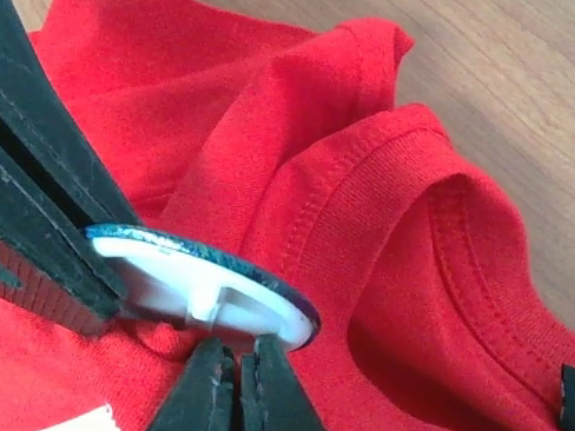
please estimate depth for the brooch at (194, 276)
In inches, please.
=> 3.4 in.
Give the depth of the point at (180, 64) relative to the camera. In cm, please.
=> 21.3 cm.
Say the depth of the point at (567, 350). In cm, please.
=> 16.0 cm.
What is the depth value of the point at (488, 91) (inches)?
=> 7.7 in.
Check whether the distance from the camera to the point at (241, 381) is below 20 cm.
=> Yes.
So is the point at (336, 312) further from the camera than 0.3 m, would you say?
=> No.
